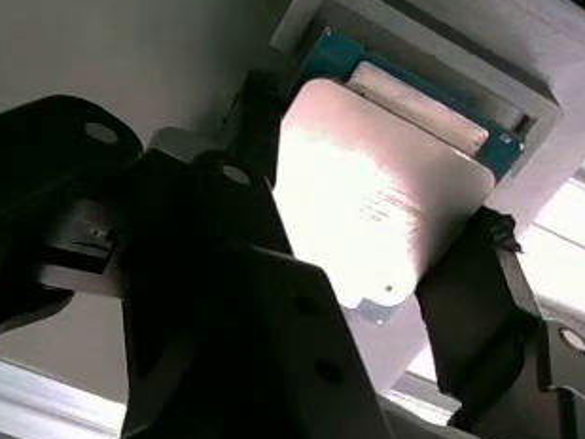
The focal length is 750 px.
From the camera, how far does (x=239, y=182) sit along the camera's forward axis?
0.109 metres

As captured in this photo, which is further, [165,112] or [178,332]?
[165,112]

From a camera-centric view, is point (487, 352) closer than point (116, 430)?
Yes

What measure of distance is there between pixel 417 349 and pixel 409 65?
8.5 cm

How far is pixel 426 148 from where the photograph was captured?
0.139 m

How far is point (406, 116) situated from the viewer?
0.139 m

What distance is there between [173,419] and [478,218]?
0.089 meters

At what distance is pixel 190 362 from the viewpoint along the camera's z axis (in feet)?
0.296

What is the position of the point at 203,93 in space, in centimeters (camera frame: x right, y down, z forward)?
(-1.9, -2.7, 16.3)

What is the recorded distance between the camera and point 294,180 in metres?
0.143

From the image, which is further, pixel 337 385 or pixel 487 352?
pixel 487 352

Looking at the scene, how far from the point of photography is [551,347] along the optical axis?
112 millimetres

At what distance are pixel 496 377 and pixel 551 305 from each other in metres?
0.084

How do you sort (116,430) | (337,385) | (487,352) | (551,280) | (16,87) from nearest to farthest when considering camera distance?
(337,385) → (487,352) → (16,87) → (551,280) → (116,430)

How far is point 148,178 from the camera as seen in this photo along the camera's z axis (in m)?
0.108

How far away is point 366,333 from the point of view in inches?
7.72

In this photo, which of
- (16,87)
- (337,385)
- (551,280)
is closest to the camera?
(337,385)

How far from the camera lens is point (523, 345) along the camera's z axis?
120 mm

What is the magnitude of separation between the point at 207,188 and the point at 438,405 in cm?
14.1

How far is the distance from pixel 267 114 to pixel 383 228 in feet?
0.110

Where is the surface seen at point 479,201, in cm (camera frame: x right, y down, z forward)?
(3.6, -0.3, 14.5)

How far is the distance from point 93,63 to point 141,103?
1.3 centimetres

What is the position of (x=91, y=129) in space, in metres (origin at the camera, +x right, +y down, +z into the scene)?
(-0.028, -0.013, 0.106)
